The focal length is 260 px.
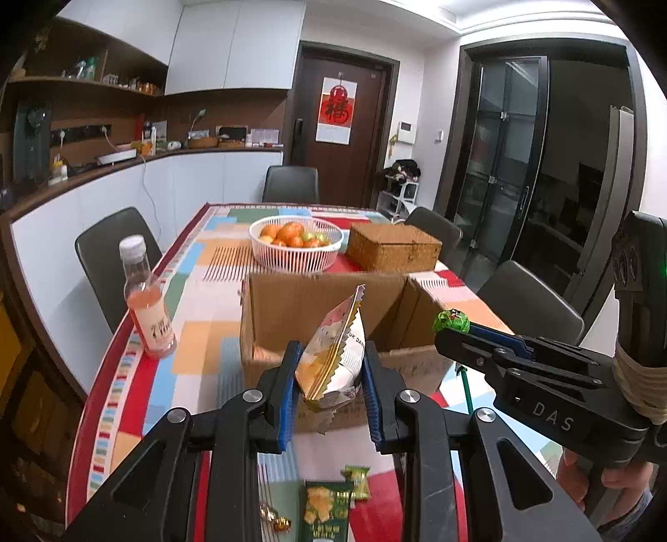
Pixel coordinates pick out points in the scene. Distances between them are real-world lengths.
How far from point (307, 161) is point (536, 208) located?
1.997m

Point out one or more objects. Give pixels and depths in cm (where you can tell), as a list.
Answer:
- pink drink bottle (146,309): 29.3 cm
- open cardboard box (275,313): 34.7 cm
- wicker box (394,248): 64.6 cm
- colourful table (200,334): 40.6 cm
- gold-wrapped sweet (282,523)
- dark green snack pack (325,513)

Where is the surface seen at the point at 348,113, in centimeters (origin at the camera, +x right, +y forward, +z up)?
(16.8, 208.1, 164.7)

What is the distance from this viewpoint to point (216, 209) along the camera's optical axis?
40.88 inches

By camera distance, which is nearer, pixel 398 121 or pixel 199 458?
pixel 199 458

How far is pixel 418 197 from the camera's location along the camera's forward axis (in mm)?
2178

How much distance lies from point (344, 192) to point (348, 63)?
1.390 metres

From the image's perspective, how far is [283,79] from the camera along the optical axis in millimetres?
1430

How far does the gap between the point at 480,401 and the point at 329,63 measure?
268.9 cm

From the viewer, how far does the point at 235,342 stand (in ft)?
1.330

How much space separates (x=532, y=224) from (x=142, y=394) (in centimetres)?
186.5

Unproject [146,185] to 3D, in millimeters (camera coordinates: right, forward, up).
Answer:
(-1128, 1182, 601)

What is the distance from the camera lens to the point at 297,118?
2010 millimetres

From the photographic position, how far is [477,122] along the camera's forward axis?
1.428 metres

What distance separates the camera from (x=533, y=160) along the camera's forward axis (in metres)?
1.038

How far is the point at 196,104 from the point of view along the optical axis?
1559mm

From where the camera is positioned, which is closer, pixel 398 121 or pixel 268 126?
pixel 268 126

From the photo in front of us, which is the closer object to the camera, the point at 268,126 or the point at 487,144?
the point at 487,144
